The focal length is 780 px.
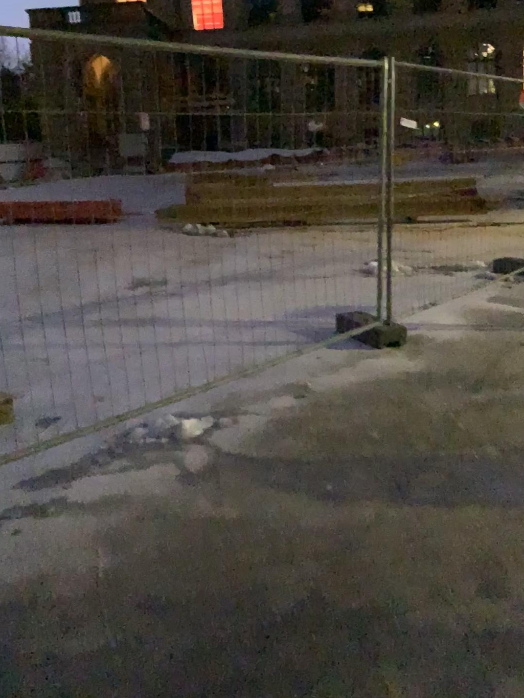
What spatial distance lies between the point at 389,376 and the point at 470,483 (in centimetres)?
141

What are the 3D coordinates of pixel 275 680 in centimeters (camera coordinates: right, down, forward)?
(4, 94, 221)

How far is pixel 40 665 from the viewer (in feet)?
7.58

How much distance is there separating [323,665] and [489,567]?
0.79 meters

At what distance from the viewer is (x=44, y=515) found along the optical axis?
10.6ft

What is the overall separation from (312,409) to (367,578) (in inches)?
65.5

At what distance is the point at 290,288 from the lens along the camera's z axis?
4.68 meters

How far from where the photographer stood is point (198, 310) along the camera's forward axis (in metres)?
4.25

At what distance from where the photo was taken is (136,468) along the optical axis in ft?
12.0

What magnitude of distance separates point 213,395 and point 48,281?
4.28ft

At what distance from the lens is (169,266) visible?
13.3 feet

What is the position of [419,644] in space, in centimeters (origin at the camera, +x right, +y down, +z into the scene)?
(47, 88, 234)

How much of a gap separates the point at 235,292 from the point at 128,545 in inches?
71.7

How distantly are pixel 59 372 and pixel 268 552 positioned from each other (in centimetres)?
140

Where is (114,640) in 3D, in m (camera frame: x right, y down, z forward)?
(-0.45, 0.89, 2.41)

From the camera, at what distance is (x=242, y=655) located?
7.64ft

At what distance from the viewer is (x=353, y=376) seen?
475 cm

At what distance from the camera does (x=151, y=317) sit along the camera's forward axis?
4.01 meters
